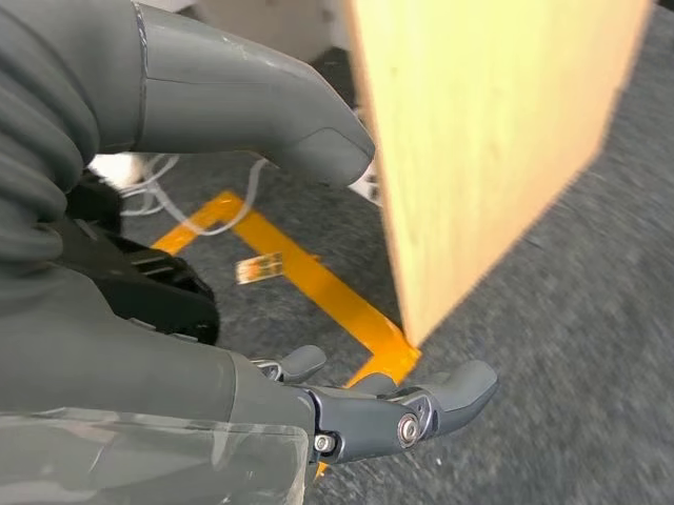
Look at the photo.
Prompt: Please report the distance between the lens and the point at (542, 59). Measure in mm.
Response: Somewhere near 525 millimetres.

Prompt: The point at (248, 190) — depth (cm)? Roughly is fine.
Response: 104 centimetres or so.

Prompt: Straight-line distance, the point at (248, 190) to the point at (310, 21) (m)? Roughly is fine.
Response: Somewhere around 0.50 metres.

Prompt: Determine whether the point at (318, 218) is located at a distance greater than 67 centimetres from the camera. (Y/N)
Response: Y.

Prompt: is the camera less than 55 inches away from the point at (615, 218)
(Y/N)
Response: Y.

